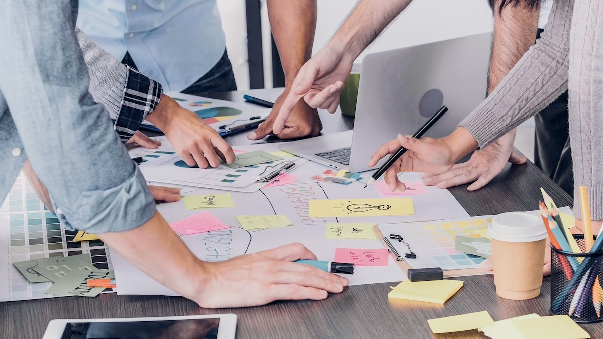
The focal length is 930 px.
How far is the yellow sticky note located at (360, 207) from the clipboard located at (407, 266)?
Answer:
0.7 ft.
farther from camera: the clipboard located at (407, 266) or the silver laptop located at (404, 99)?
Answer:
The silver laptop.
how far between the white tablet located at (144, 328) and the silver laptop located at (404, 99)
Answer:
2.2 ft.
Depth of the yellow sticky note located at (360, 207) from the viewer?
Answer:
4.7 ft.
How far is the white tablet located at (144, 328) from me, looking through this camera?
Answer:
3.6 ft.
